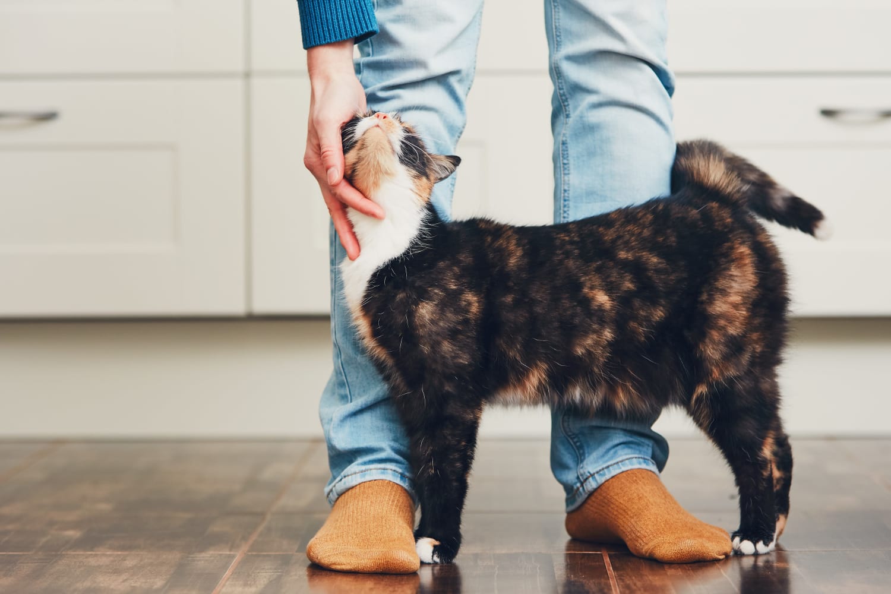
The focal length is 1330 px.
**Say the depth of the tortoiseshell cat @ (577, 316). Give it in feet.**
4.0 feet

**What distance is the mustard yellow sock @ (646, 522) from the camera at in feet?**
4.0 feet

